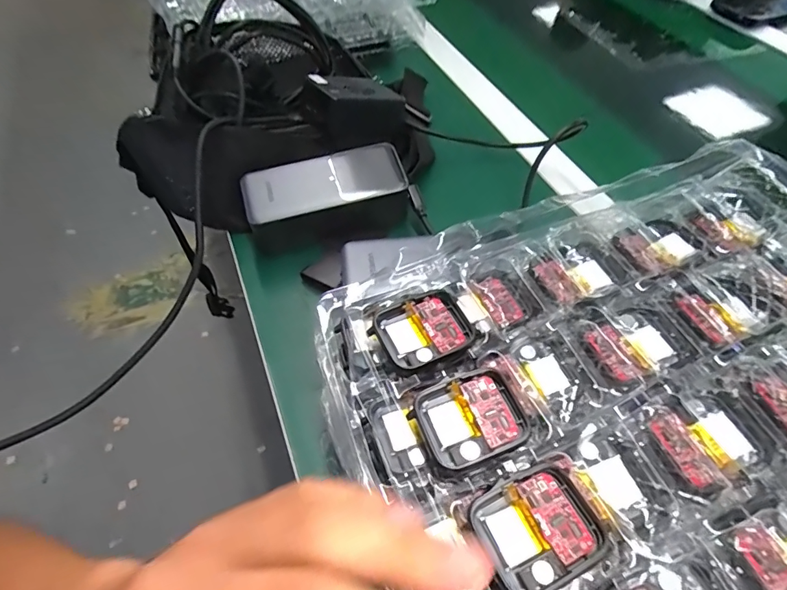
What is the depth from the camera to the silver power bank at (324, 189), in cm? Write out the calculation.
Opposite edges: (243, 202), (400, 165)
Actual span across the line of sight: about 13.2 cm
Span in the image = sqrt((400 - 243)^2 + (202 - 165)^2) = 161 px
Focal length: about 460 px
Depth = focal length * actual span / span in the image = 460 * 13.2 / 161 = 37.7 cm
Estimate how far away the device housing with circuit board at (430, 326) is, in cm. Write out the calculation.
Opposite edges: (383, 348), (463, 313)
Actual span across the line of sight: about 4.2 cm
Span in the image = sqrt((463 - 383)^2 + (348 - 313)^2) = 87 px
Depth = focal length * actual span / span in the image = 460 * 4.2 / 87 = 22.2 cm
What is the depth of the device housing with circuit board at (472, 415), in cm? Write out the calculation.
Opposite edges: (424, 443), (517, 403)
Actual span across the line of sight: about 4.3 cm
Span in the image = sqrt((517 - 424)^2 + (443 - 403)^2) = 101 px
Depth = focal length * actual span / span in the image = 460 * 4.3 / 101 = 19.6 cm
